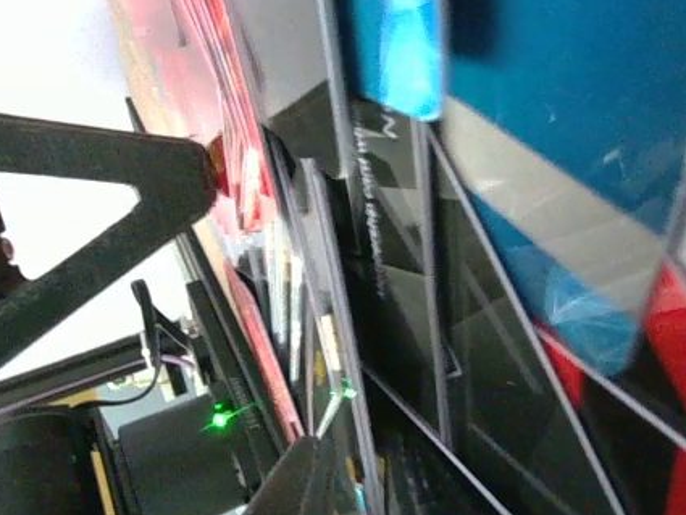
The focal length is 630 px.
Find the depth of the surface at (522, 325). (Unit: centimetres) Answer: Around 6.4 cm.
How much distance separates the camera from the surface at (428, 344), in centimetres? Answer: It's roughly 8.4 cm from the lens.
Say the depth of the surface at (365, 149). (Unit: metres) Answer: About 0.078 m from the camera.
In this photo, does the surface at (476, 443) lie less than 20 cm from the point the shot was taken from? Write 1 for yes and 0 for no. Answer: 1
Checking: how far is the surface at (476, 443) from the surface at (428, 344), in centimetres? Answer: Looks like 1.4 cm.
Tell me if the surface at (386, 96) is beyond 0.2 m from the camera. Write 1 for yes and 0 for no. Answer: 0
